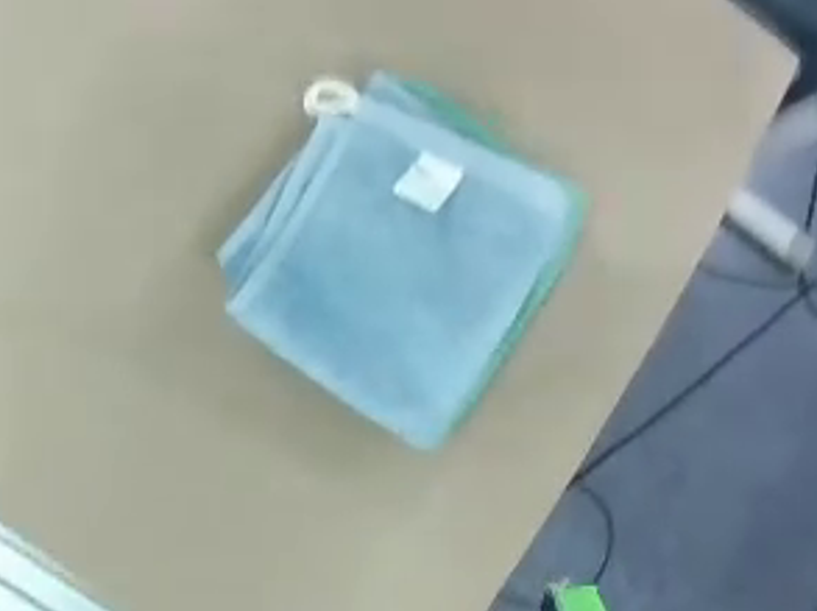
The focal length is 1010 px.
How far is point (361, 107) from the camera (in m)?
0.65
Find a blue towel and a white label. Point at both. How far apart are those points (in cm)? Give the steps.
Blue towel: pixel (391, 263), depth ≈ 63.5 cm
White label: pixel (428, 179), depth ≈ 64.3 cm
Offset in the image plane ≈ 6.0 cm
Depth offset = 64.3 - 63.5 = 0.8 cm
Distance = √(offset in the image plane² + depth offset²) = √(6.0² + 0.8²) = 6.1 cm
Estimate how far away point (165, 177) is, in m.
0.66
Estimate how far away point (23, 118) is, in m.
0.66
